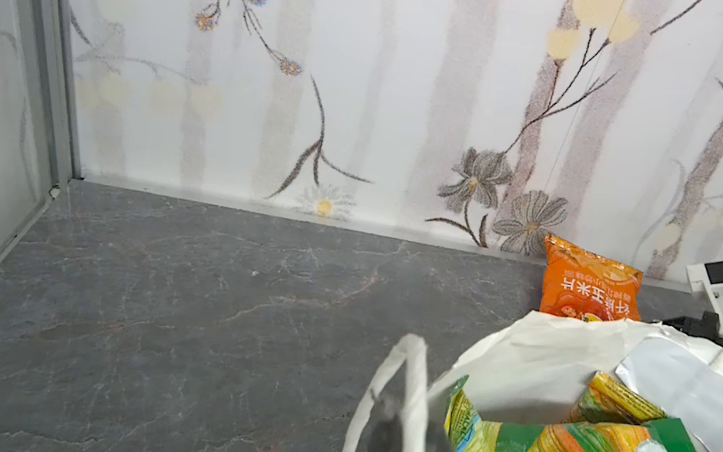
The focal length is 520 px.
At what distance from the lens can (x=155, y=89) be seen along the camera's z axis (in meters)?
0.605

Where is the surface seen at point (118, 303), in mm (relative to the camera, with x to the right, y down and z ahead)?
(-224, 64, 523)

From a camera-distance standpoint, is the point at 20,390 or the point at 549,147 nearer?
the point at 20,390

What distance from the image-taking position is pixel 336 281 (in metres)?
0.597

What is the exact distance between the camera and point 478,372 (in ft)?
0.869

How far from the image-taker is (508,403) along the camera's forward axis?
28.3 centimetres

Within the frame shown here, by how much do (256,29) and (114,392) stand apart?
35.1 cm

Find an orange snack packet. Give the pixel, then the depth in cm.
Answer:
[590, 289], 61.4 cm

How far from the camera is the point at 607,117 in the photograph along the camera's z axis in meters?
0.614

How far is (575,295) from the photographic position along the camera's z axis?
612 millimetres

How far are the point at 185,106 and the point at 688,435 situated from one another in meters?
0.564

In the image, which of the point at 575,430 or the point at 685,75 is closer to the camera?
the point at 575,430

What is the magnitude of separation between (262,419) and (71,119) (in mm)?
394

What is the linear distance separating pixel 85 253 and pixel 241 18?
27.7 cm

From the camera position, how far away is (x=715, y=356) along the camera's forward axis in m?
0.259

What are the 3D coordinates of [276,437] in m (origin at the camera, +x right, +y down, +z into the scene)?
(-0.066, 0.159, 0.461)

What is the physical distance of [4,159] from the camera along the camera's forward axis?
0.565 meters
